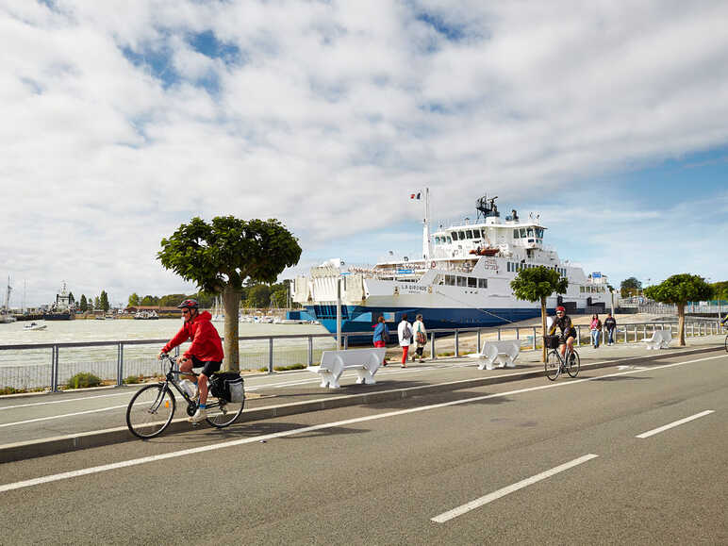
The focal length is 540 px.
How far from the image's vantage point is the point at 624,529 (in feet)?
12.5

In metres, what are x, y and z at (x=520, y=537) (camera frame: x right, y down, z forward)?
(1.07, 1.80, 3.71)

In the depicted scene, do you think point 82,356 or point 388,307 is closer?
point 82,356

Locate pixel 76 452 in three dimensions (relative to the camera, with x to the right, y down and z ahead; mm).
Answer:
(-3259, 2033, 6156)

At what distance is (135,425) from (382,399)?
4.50 metres

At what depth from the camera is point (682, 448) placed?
6.07 meters

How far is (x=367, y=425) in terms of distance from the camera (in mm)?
7555

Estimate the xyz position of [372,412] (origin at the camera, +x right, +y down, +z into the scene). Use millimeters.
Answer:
(142, 2219, 8625)

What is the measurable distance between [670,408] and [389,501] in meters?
6.30

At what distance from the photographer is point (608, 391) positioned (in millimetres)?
10750

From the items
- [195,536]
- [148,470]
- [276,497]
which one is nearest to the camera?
[195,536]

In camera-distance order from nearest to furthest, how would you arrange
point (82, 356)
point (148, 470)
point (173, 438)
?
1. point (148, 470)
2. point (173, 438)
3. point (82, 356)

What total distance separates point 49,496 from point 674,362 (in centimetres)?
1788

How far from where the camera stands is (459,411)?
8.64 meters

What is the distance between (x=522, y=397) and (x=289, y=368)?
740cm

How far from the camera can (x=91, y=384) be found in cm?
1219

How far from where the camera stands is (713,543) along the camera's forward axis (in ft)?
11.8

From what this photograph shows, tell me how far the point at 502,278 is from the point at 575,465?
38.5 meters

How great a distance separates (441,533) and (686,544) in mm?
1595

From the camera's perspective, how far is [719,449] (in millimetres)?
6023

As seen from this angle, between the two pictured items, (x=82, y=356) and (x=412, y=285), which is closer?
(x=82, y=356)

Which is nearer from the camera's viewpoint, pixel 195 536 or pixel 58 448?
pixel 195 536

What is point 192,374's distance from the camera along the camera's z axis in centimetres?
716
